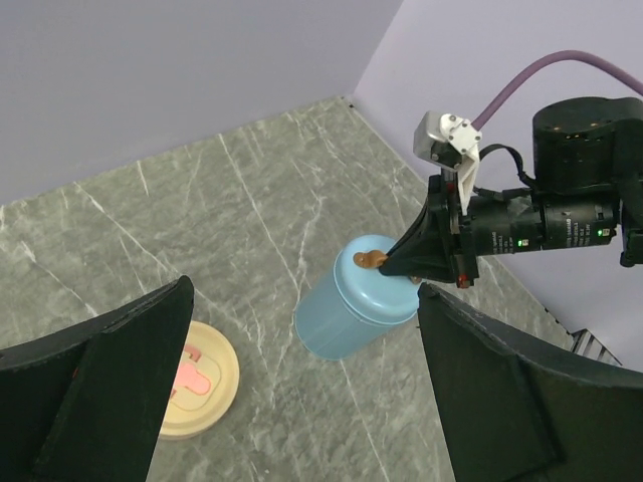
Q: Should the TCP slide left or right to align with the light blue cylinder?
A: right
Q: Does the end effector need a leftward or rightward shift to align with the beige round container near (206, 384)?
A: left
